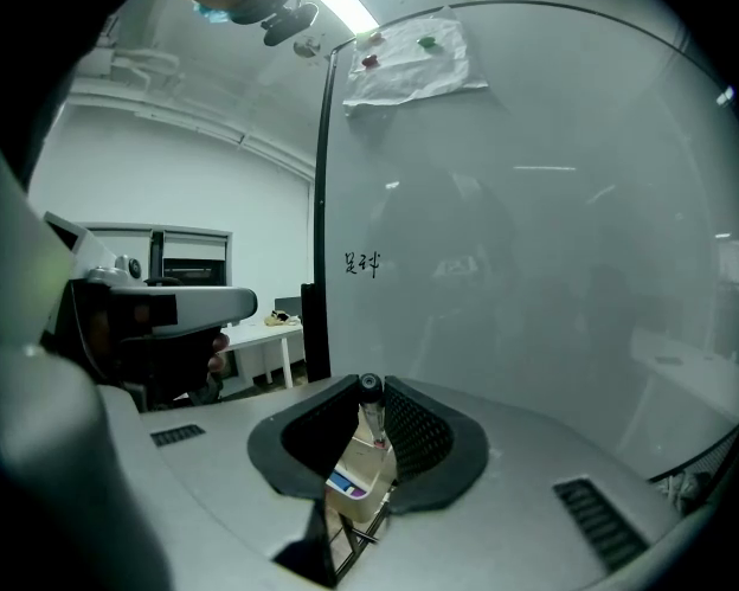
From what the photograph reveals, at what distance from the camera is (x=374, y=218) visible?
196 millimetres

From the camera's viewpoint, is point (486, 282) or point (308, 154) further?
point (308, 154)

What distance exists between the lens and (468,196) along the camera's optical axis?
146 millimetres

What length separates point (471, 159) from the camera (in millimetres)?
138

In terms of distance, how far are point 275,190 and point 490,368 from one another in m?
2.951

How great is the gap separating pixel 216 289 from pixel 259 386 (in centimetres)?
242.5

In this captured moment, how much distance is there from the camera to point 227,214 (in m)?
1.692

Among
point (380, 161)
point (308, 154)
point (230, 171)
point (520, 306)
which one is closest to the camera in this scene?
point (520, 306)

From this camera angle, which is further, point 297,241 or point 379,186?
point 297,241

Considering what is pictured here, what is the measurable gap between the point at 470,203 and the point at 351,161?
162 mm

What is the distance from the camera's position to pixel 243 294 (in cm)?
11.7

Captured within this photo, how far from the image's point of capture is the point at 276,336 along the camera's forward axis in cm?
154.8

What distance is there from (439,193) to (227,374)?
269.7 centimetres

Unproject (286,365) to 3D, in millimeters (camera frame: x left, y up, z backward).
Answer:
(833, -698, -1625)

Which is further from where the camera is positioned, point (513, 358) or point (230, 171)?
point (230, 171)

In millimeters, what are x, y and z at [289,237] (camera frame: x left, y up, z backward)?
(1163, 843, -2403)

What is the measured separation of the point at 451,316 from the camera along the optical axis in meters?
0.165

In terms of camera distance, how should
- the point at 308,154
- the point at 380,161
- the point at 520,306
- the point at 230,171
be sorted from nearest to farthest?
the point at 520,306
the point at 380,161
the point at 230,171
the point at 308,154

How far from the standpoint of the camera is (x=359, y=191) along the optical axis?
0.202 m

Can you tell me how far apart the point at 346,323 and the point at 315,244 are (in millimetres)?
119

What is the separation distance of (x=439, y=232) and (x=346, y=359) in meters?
0.192

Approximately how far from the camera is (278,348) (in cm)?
215.2

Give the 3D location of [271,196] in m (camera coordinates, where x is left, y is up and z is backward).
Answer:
(1.371, 1.391, -2.129)
